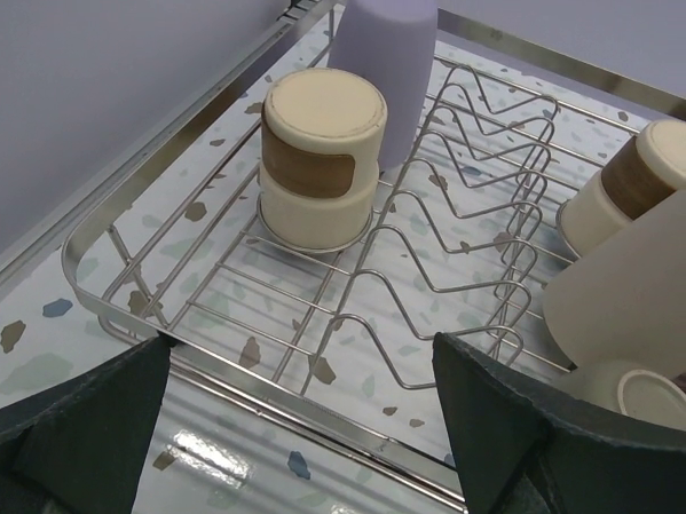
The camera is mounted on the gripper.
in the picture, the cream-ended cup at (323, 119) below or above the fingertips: above
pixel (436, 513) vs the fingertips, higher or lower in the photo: lower
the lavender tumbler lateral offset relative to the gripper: right: 4.3 cm
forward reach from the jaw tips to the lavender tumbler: 18.3 cm
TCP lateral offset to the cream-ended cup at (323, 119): right: 0.7 cm
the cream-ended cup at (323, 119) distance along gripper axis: 10.6 cm
